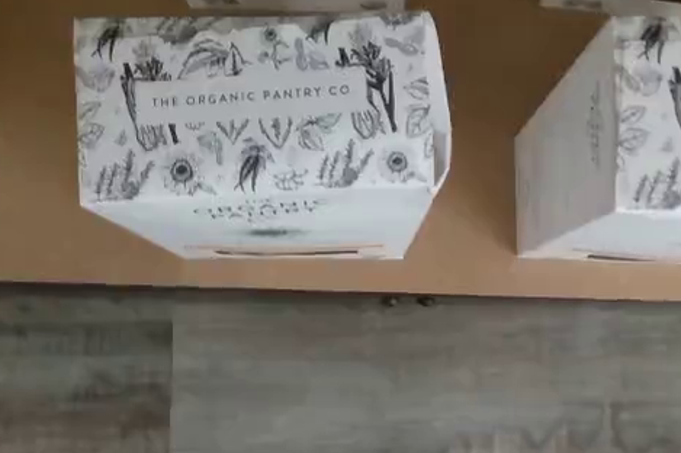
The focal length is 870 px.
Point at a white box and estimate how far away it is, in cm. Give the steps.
Location: (289, 137)
Opposite edges: (78, 141), (449, 134)
Size in the image = sqrt((449 - 78)^2 + (141 - 134)^2) = 371 px
Real size ≈ 12.3 cm
Distance = focal length * real size / size in the image = 870 * 12.3 / 371 = 28.8 cm
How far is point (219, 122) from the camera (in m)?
0.29
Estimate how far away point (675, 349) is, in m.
0.52
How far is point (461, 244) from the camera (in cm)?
46.4
